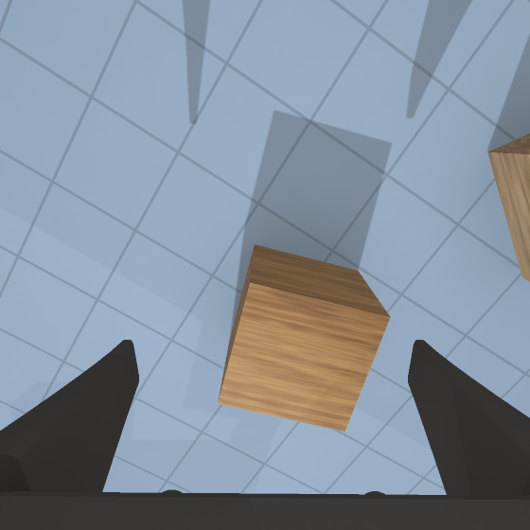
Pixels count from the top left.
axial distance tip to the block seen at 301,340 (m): 0.02
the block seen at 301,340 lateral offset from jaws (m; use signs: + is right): 0.01
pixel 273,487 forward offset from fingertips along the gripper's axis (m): 0.06
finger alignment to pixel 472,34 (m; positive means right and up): 0.08, 0.10
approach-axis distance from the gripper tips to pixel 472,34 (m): 0.09
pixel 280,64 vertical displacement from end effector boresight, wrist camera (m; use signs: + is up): 0.09
